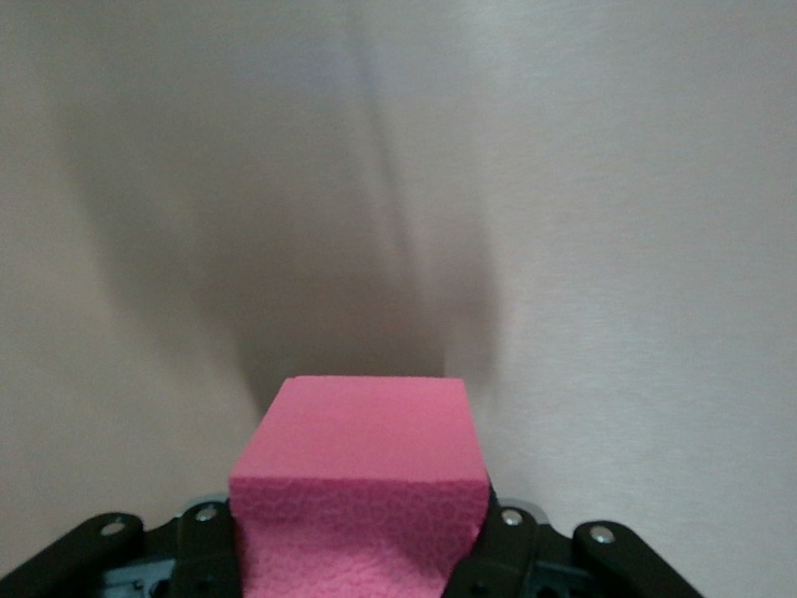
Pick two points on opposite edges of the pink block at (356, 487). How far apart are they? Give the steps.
Actual size ≈ 6.0 cm
Edges: (229, 487), (488, 487)
Apparent size = 488 - 229 = 259 px
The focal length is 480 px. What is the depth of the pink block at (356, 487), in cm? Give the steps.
Depth = focal length · actual size / apparent size = 480 · 6.0 / 259 = 11.1 cm
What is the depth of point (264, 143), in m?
0.170
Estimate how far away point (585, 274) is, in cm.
16.7
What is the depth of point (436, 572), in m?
0.113
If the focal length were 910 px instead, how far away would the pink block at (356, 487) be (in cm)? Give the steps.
Depth = focal length · actual size / apparent size = 910 · 6.0 / 259 = 21.1 cm
